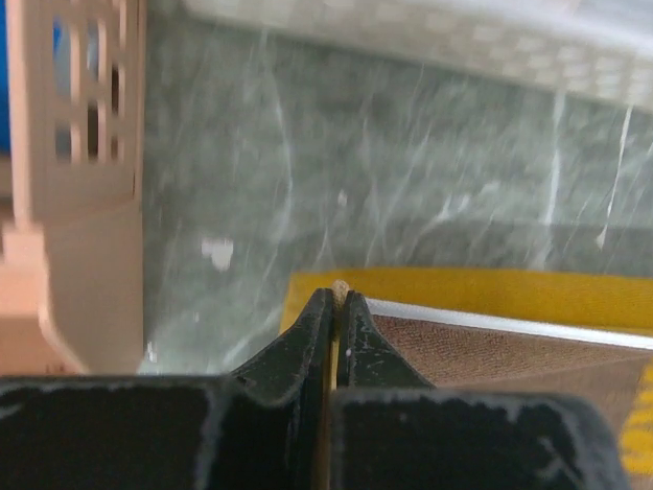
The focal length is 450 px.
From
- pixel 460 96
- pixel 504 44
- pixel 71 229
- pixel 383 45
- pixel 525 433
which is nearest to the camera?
pixel 525 433

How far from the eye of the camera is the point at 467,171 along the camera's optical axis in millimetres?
193

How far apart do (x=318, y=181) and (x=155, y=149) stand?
6.1 cm

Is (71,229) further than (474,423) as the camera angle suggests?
Yes

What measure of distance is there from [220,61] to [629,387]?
235mm

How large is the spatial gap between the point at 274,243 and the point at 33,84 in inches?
4.26

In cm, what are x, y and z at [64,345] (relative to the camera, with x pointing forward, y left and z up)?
(9.7, 5.4, -2.1)

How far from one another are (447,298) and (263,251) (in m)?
0.078

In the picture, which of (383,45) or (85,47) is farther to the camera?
(383,45)

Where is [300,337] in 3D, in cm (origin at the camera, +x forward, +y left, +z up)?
(10.2, 0.6, -2.1)

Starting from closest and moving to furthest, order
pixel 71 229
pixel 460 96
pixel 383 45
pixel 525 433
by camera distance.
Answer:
1. pixel 525 433
2. pixel 71 229
3. pixel 383 45
4. pixel 460 96

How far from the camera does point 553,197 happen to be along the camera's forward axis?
0.665 ft

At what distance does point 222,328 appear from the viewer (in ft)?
0.609

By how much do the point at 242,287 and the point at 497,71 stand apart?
0.441 feet

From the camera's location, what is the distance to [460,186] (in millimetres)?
193

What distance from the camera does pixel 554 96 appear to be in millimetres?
194

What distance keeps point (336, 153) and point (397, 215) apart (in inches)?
1.45

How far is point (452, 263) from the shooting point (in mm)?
199

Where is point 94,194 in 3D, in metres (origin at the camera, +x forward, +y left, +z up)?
(0.118, 0.058, 0.013)

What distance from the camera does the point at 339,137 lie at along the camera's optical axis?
0.180m

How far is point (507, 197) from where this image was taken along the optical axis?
19.8 centimetres

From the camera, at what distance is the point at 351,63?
176 mm

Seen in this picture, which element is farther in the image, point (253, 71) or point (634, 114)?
point (634, 114)
